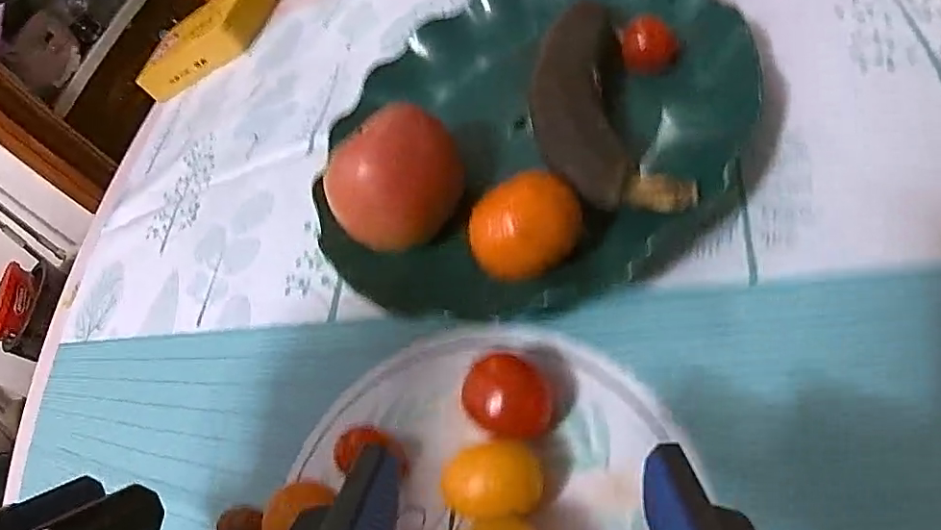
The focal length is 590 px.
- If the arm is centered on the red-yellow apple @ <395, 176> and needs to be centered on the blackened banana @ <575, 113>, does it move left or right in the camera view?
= right
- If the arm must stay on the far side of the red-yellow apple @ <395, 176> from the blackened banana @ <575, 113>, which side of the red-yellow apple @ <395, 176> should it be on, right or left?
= left
